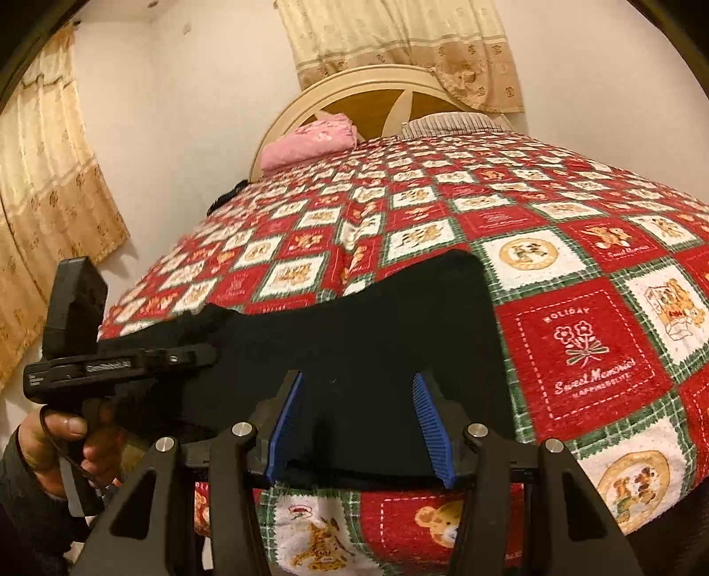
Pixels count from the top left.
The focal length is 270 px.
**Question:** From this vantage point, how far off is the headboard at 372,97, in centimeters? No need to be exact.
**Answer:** 135 cm

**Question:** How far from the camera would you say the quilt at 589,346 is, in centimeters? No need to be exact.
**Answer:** 11 cm

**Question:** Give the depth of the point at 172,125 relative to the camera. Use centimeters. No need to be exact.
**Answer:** 145 cm

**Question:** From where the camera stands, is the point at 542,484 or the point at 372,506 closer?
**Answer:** The point at 542,484

